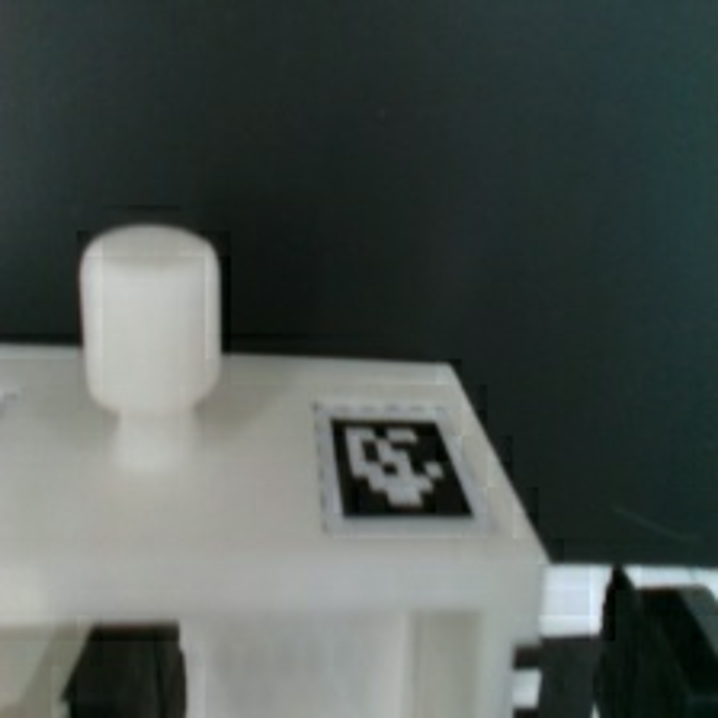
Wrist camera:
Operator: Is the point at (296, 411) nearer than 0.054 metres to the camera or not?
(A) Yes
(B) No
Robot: (B) No
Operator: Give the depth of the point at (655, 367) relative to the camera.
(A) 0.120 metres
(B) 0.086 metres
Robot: (A) 0.120 metres
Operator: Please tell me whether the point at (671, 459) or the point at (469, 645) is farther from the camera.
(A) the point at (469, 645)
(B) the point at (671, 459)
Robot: (B) the point at (671, 459)
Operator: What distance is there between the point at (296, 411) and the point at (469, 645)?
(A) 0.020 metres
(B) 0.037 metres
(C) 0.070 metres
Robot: (B) 0.037 metres
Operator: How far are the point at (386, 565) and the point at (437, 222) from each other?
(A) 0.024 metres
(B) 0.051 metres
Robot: (B) 0.051 metres
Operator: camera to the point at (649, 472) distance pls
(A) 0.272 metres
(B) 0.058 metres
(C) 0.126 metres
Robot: (C) 0.126 metres
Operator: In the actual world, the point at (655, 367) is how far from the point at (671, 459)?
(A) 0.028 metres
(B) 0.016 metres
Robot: (B) 0.016 metres
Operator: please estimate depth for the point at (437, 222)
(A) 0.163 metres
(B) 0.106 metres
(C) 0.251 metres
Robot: (B) 0.106 metres
